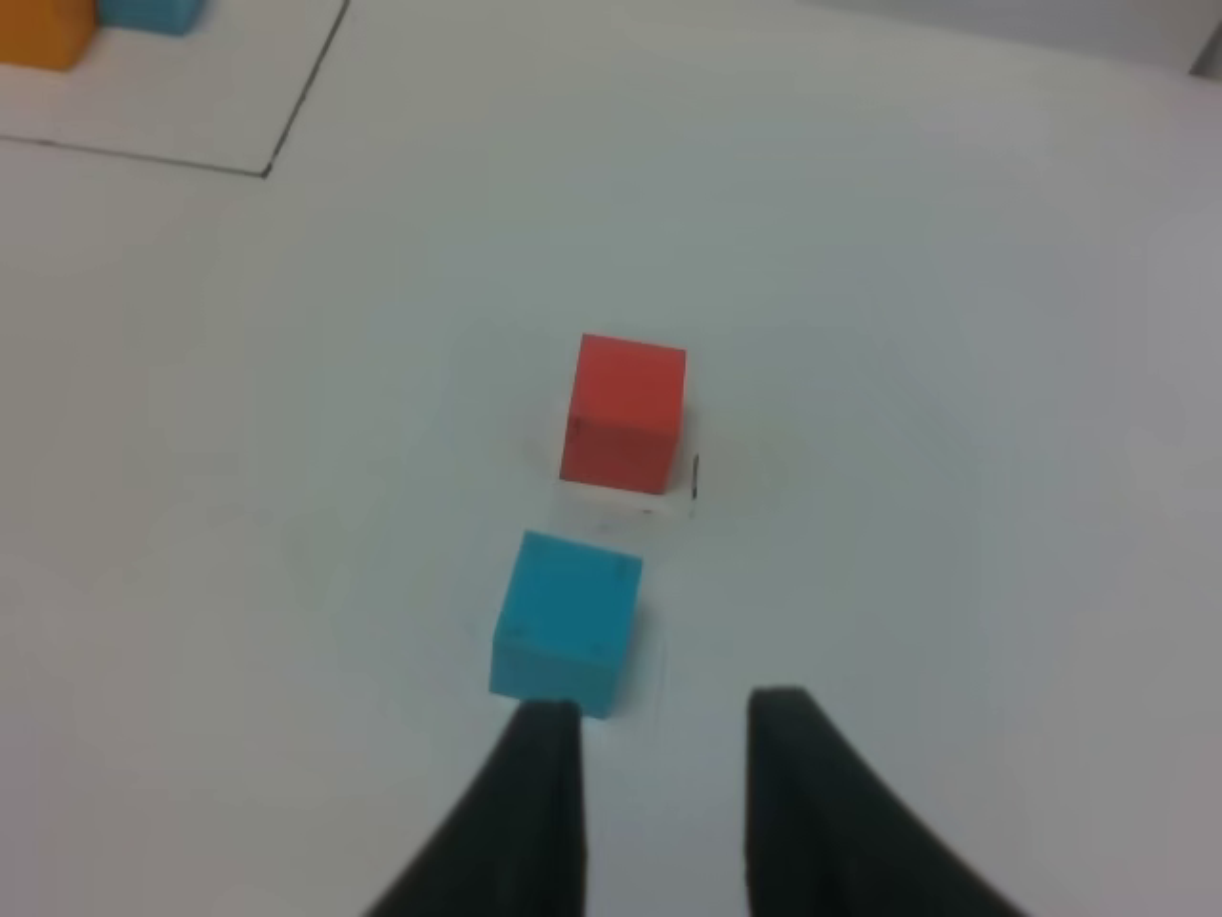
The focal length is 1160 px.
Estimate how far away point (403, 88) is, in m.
0.566
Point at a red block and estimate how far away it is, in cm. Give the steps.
Location: (625, 409)
Opposite edges: (614, 486), (637, 342)
Span in the image = sqrt((637 - 614)**2 + (486 - 342)**2) = 146 px
Physical span ~ 5.3 cm
Distance from the camera = focal length * physical span / span in the image = 1160 * 5.3 / 146 = 42.1 cm
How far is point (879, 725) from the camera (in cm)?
38.7
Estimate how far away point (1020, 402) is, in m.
0.491
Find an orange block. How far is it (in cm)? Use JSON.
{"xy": [44, 33], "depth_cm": 52.2}
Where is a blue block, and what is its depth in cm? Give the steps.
Location: (569, 602)
Opposite edges: (503, 610), (629, 640)
Span in the image = sqrt((629 - 503)**2 + (640 - 610)**2) = 130 px
Physical span ~ 4.0 cm
Distance from the camera = focal length * physical span / span in the image = 1160 * 4.0 / 130 = 35.7 cm
